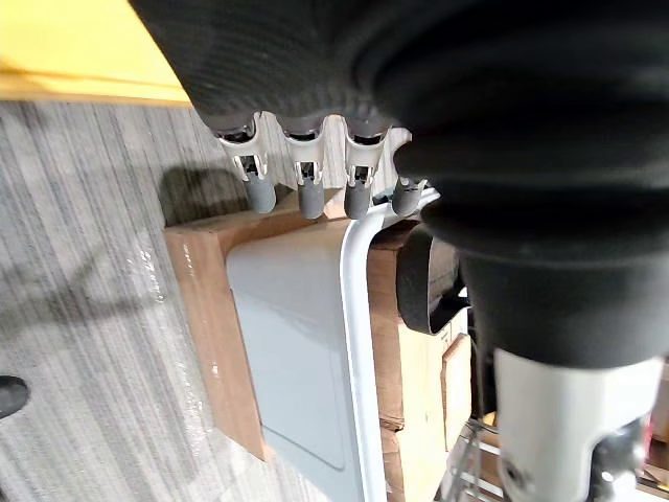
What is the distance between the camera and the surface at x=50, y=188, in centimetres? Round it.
50 centimetres.

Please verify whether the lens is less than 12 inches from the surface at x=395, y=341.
No.

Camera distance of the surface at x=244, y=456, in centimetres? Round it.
88 centimetres.

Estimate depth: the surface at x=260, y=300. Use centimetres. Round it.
49 centimetres.

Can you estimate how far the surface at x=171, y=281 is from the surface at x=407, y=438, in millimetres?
538 millimetres.

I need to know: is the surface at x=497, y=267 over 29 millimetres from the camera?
Yes.

